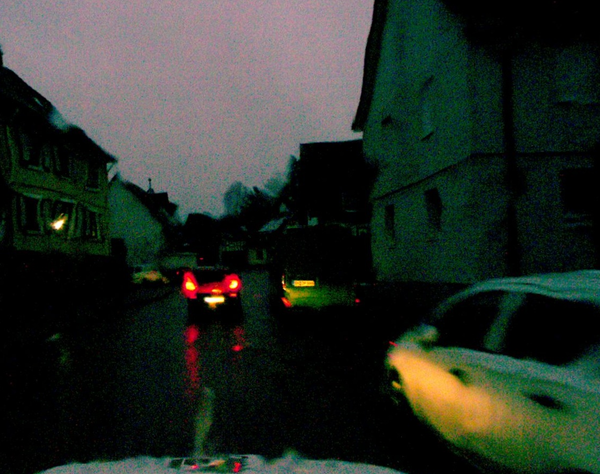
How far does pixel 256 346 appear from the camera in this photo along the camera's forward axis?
9.49 metres

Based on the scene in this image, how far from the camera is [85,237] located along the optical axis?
83.8ft

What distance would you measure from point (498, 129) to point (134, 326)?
9.17 meters

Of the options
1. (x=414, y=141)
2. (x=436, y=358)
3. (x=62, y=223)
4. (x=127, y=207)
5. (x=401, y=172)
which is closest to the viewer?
(x=436, y=358)

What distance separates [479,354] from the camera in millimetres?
3500

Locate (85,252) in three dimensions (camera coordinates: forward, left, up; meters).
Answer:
(25.37, 11.11, -0.79)

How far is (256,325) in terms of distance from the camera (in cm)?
1251

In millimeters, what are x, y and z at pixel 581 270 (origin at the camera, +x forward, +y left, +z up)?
(3356, -1569, -200)

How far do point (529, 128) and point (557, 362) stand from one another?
1021cm

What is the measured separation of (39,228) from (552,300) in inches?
865

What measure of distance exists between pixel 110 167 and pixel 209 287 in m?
17.0

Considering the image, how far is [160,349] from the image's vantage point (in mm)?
8977

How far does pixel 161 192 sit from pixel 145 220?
3.99m

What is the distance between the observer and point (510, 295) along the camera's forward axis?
345 centimetres

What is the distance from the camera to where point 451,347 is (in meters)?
3.96

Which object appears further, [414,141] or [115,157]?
[115,157]

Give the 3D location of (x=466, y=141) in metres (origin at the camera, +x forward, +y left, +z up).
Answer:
(12.09, -3.40, 1.99)

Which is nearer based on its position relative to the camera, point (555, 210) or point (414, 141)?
point (555, 210)

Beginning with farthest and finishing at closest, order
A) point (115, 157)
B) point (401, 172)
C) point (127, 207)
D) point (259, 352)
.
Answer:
point (127, 207) > point (115, 157) > point (401, 172) > point (259, 352)

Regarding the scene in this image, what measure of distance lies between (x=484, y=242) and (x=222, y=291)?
6716 millimetres

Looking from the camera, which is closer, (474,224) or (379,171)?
(474,224)

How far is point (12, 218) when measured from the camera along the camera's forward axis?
1874cm

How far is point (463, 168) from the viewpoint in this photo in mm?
12343
